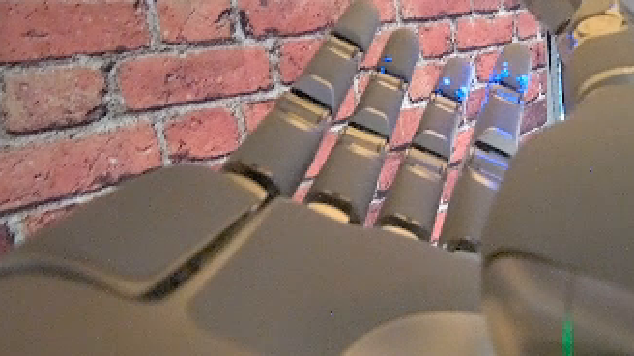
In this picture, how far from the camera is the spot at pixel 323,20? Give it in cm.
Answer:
Somewhere near 67.1 cm.
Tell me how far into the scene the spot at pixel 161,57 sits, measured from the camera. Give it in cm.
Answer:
Maybe 58.5 cm.
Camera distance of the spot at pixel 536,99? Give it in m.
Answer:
0.951 m, roughly.
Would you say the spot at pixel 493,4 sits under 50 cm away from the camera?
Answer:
no
